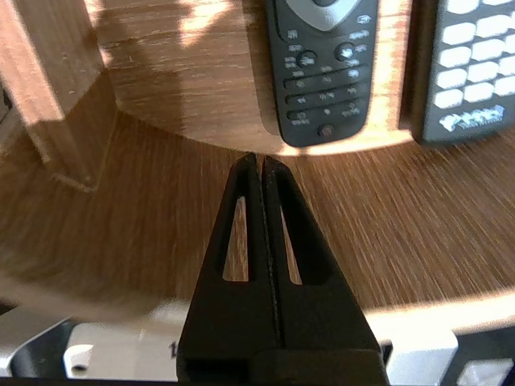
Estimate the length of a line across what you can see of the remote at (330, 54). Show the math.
True size ≈ 4.6 cm
Endpoints: (270, 54), (373, 54)
Apparent size = 373 - 270 = 103 px
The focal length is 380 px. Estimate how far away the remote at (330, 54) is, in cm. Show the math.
Depth = focal length × true size / apparent size = 380 × 4.6 / 103 = 17.0 cm
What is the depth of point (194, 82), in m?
0.183
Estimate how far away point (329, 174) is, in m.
0.198
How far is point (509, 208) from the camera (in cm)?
16.5
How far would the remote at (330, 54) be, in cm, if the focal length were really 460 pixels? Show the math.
Depth = focal length × true size / apparent size = 460 × 4.6 / 103 = 20.5 cm
